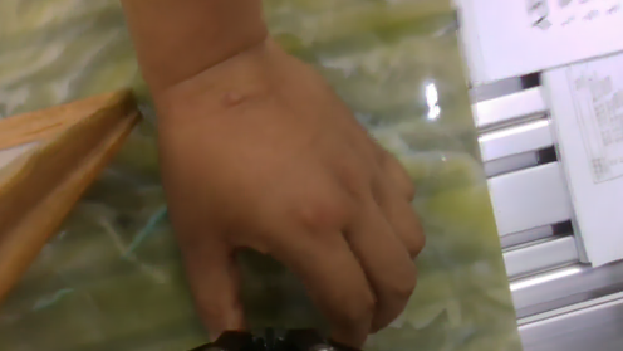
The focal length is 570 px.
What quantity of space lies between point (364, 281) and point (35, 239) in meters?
0.134

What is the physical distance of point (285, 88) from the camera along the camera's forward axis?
22.9 centimetres

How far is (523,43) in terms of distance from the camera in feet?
0.981

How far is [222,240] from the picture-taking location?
0.232m

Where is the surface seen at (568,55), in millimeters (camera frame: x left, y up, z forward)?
(-132, 61, 302)

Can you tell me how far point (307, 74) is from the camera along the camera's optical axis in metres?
0.239

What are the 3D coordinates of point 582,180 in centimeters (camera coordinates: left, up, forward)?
(-14.1, -0.3, 30.6)

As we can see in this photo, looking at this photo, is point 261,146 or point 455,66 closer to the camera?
point 261,146

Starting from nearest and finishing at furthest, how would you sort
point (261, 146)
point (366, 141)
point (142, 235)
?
point (261, 146)
point (366, 141)
point (142, 235)

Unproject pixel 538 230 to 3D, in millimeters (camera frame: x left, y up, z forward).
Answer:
(-119, -29, 307)

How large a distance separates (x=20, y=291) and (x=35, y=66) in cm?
11.4

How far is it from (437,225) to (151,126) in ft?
0.513

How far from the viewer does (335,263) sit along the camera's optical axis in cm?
22.0

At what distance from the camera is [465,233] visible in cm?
30.2

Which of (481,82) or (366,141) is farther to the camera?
(481,82)

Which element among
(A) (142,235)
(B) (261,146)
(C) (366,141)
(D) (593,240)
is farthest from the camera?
(D) (593,240)

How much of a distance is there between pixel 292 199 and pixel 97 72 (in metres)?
0.133

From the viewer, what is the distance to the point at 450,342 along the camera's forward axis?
305mm

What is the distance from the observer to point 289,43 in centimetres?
28.8

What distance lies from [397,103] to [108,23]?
151mm

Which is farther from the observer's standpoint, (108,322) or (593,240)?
(593,240)

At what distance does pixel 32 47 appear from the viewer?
27.6 centimetres
